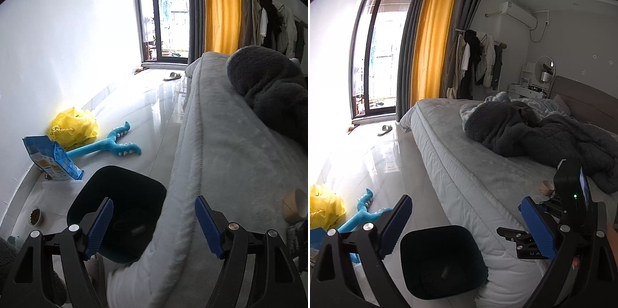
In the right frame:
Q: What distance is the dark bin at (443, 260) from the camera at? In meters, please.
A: 0.496 m
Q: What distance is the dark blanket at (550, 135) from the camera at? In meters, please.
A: 0.560 m
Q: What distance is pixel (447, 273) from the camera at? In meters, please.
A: 0.452 m
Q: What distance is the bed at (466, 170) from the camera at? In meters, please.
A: 0.422 m
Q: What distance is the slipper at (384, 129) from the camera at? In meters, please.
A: 1.555 m
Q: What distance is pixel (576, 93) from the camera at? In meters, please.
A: 1.480 m
